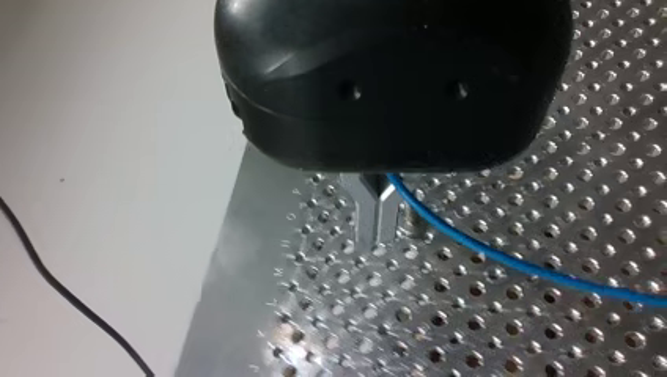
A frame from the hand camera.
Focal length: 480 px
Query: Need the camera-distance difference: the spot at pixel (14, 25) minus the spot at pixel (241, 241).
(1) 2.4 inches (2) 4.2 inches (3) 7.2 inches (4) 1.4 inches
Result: 3
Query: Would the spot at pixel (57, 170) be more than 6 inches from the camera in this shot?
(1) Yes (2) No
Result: 1
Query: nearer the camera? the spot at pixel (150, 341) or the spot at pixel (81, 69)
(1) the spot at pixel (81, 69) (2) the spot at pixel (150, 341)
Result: 2
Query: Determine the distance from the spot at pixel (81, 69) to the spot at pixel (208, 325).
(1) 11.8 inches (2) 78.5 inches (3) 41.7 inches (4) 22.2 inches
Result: 1
